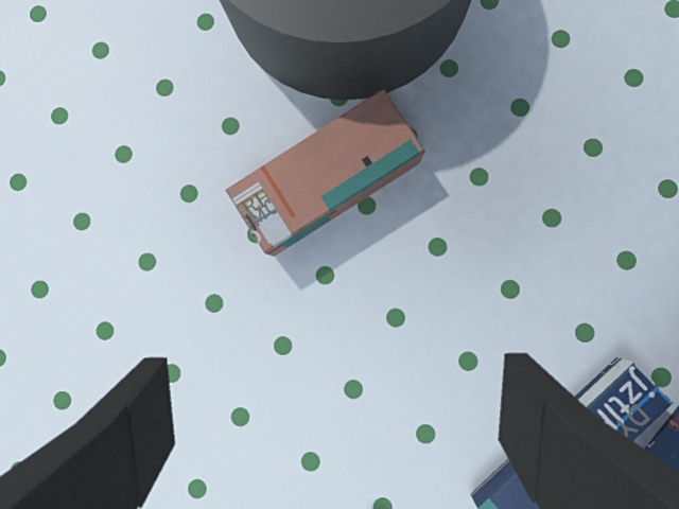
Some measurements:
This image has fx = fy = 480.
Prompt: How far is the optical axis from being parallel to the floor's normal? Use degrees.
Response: 5°

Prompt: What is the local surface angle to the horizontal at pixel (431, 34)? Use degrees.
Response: 90°

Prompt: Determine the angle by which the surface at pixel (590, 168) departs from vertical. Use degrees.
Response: 90°

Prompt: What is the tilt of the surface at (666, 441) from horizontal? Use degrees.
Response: 90°

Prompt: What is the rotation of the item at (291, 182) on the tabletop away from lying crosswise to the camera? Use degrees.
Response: 32°

